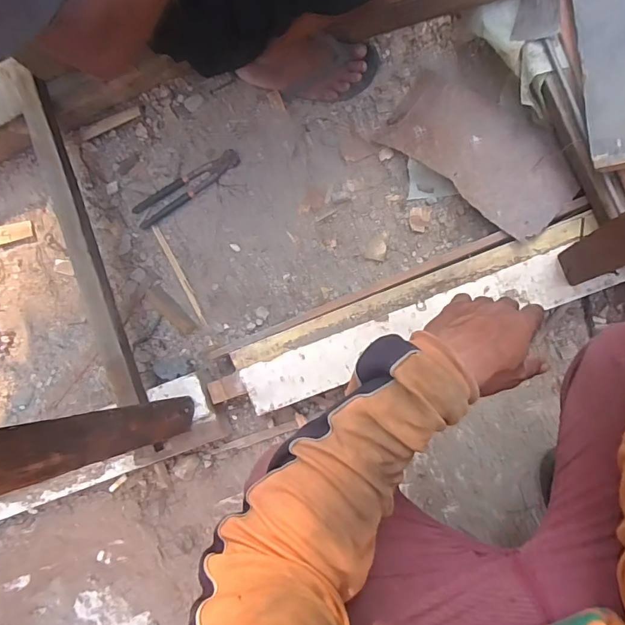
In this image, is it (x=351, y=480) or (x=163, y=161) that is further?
(x=163, y=161)

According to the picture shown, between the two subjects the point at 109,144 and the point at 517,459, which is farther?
the point at 109,144

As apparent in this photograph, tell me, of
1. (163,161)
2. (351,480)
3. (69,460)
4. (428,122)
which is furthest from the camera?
(163,161)

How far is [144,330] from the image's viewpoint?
2.677ft

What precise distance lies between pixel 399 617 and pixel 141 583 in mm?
570

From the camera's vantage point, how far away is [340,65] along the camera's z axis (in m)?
0.777

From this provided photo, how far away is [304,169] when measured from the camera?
2.644ft

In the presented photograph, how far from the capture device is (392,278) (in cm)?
71.0

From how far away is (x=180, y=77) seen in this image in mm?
844

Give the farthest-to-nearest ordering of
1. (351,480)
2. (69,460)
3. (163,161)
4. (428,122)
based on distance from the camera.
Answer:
(163,161)
(428,122)
(69,460)
(351,480)

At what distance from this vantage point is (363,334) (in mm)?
681

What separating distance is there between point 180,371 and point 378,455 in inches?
19.72

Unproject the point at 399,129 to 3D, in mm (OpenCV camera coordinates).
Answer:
(152, -317, 768)

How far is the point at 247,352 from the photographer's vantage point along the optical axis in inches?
28.39

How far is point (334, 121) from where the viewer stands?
2.634 ft

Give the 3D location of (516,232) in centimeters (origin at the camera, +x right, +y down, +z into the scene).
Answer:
(30.4, -12.0, 65.4)

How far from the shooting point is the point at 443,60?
2.539ft

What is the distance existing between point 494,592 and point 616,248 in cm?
38.2

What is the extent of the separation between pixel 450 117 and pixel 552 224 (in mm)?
254

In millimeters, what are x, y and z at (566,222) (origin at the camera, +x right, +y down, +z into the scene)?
(376, -133, 647)

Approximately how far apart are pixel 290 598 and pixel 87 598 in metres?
0.698

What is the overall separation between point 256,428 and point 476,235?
1.615 feet

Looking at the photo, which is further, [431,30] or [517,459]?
[431,30]
